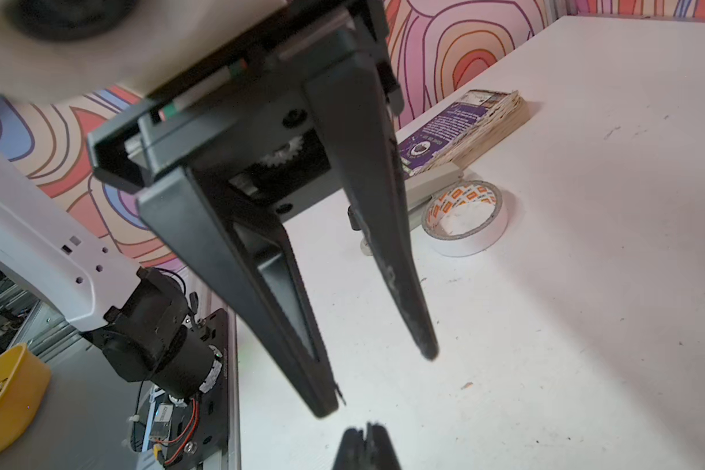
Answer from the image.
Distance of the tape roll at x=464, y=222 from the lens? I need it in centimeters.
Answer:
The tape roll at x=464, y=222 sits about 42.8 centimeters away.
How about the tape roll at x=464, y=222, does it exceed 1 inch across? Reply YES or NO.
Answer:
YES
